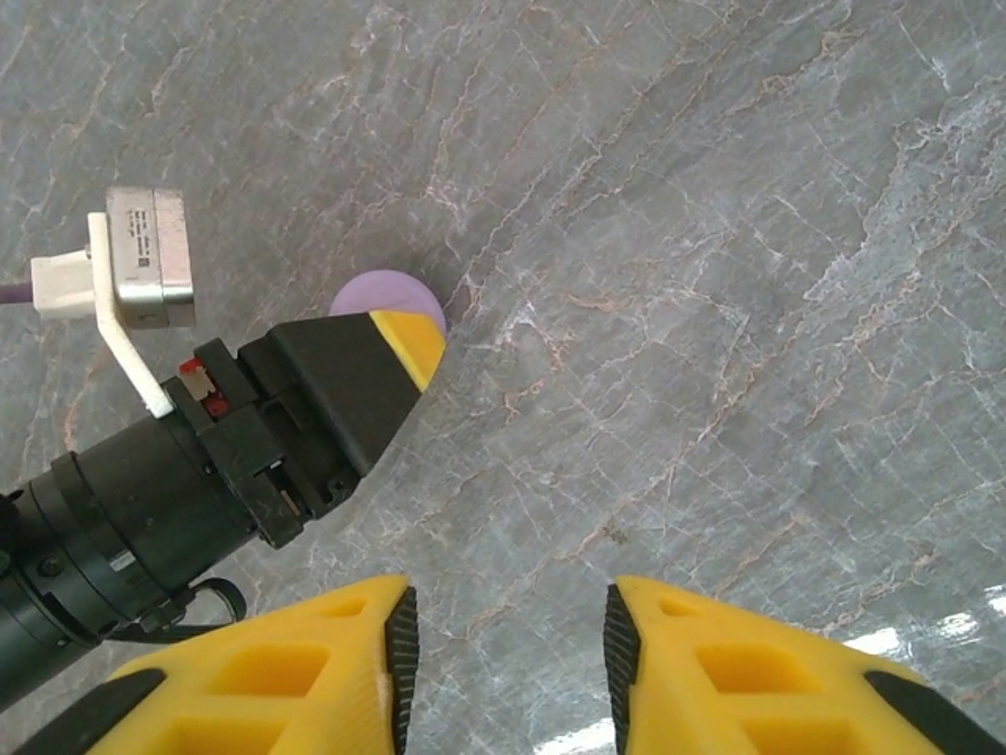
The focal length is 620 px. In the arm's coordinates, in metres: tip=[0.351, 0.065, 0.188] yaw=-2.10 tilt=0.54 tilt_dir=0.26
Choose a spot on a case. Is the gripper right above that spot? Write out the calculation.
Case: pixel (384, 296)
Going straight down, the gripper lands at: (675, 425)
Offset right in the image ≈ -0.125 m
Offset up in the image ≈ 0.054 m
Image right, in the arm's axes = (cos(yaw), sin(yaw)) = (cos(-2.10), sin(-2.10)) = (-0.505, -0.863)
Image up, in the arm's axes = (-sin(yaw), cos(yaw)) = (0.863, -0.505)
Move = offset right × image right + offset up × image up = -0.125 × (-0.505, -0.863) + 0.054 × (0.863, -0.505) = (0.110, 0.081) m
New position = tip + move = (0.351, 0.065) + (0.110, 0.081) = (0.461, 0.146) m
Length of the move = √(0.110² + 0.081²) = 0.137 m
Lined up (within 0.02 m)? 0.137 ≥ 0.02, so no
